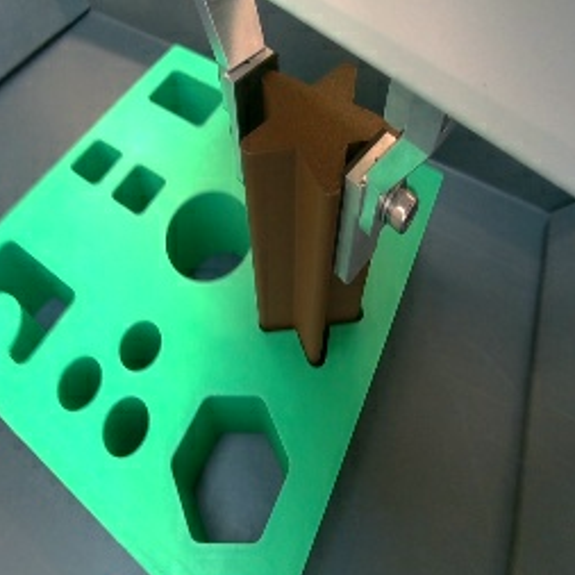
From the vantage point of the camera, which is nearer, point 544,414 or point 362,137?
point 362,137

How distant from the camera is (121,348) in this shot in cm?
18.2

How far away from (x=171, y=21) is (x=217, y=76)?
14.3 centimetres

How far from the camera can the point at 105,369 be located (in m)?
0.174

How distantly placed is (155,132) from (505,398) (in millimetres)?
266

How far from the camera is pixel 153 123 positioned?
25.0 cm

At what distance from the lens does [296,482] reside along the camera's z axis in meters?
0.154

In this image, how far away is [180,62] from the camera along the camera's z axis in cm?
27.9

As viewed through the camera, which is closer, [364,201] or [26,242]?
[364,201]

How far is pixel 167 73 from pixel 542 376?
0.999 ft

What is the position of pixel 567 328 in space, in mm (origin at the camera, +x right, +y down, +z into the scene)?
(171, 19, 219)

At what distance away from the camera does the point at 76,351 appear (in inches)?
6.99

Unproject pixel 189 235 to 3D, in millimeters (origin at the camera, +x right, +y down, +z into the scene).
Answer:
(-65, -26, 236)

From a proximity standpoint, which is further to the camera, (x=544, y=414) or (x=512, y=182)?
(x=512, y=182)

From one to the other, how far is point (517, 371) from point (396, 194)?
0.599 ft

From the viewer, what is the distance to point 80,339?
0.180 metres

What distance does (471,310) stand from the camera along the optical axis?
0.248m

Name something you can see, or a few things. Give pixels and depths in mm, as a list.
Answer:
- hexagon (232,469): 199 mm
